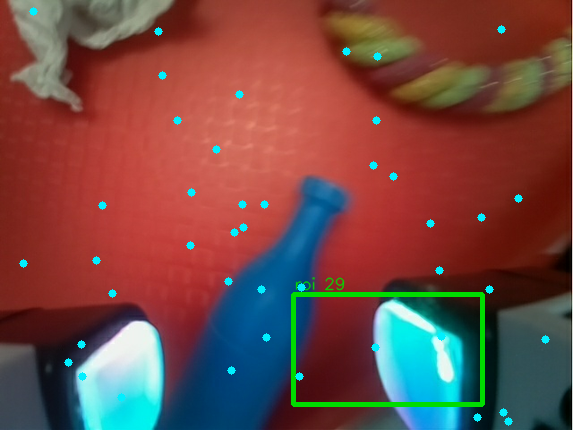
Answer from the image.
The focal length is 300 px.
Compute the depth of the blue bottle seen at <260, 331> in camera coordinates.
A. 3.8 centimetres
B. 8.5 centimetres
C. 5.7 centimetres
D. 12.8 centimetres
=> B. 8.5 centimetres
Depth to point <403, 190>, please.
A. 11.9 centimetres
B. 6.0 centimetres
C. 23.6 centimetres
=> A. 11.9 centimetres
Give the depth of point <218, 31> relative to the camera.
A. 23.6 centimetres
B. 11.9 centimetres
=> B. 11.9 centimetres
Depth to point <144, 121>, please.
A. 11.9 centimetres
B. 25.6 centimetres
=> A. 11.9 centimetres
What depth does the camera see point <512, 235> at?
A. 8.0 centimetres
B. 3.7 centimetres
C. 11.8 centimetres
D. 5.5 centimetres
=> C. 11.8 centimetres
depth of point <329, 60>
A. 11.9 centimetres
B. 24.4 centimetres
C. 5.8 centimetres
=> A. 11.9 centimetres
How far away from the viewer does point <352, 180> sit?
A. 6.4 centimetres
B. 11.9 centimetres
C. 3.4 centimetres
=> B. 11.9 centimetres
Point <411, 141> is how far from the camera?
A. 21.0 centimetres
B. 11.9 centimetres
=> B. 11.9 centimetres
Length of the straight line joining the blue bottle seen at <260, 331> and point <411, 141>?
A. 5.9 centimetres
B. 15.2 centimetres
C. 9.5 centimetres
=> C. 9.5 centimetres
